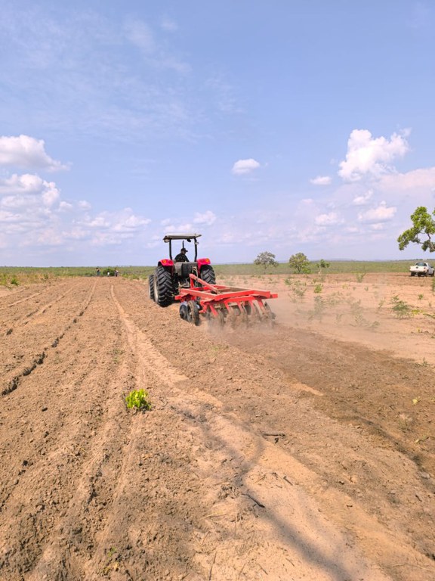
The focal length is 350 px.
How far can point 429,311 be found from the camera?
1116cm

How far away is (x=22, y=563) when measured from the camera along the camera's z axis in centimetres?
200

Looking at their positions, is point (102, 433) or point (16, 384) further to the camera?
point (16, 384)

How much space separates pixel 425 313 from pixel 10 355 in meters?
10.5

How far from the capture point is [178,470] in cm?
283

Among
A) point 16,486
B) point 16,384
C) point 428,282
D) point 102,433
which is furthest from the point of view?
point 428,282

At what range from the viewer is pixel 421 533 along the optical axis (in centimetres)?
222

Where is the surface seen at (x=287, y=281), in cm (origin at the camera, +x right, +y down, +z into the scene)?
(419, -52, 2120)

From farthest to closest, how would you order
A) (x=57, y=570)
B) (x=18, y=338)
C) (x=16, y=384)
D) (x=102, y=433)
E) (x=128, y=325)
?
(x=128, y=325) → (x=18, y=338) → (x=16, y=384) → (x=102, y=433) → (x=57, y=570)

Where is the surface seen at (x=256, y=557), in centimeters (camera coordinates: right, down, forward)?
(22, 152, 202)

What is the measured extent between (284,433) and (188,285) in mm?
8194

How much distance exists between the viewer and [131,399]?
398 centimetres

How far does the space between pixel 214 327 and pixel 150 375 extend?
292 cm

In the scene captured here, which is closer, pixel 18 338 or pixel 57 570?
pixel 57 570

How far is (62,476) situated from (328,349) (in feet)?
16.2

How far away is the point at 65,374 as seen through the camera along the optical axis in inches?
201

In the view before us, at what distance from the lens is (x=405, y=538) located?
2.18 m

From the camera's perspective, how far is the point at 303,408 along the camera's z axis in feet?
13.0

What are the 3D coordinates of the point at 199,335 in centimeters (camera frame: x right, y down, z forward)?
(-38, 96, 757)

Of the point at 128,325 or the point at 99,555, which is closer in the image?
the point at 99,555

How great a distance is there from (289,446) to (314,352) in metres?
3.25

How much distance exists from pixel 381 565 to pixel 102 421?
274cm

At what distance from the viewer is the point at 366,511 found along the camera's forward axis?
240 cm
